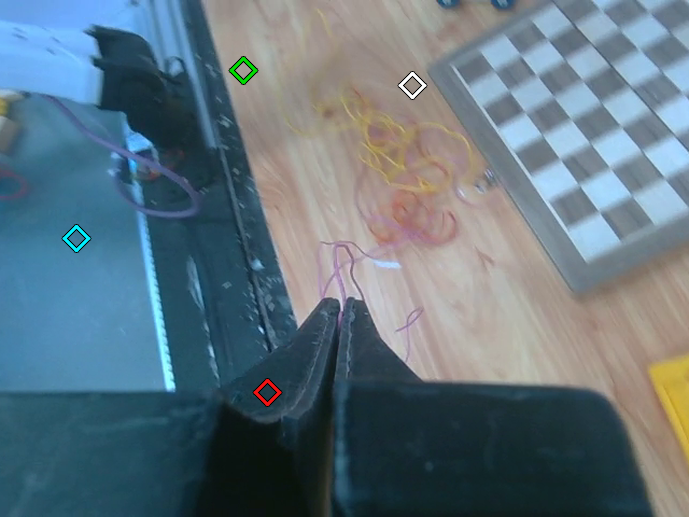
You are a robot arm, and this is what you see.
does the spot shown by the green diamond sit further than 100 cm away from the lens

no

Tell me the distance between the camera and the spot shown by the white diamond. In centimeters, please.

roughly 52.9 cm

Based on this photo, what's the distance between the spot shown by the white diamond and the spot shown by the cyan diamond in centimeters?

roughly 48.8 cm

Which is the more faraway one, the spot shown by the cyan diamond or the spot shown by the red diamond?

the spot shown by the cyan diamond

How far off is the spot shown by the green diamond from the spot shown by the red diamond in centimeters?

roughly 63.1 cm

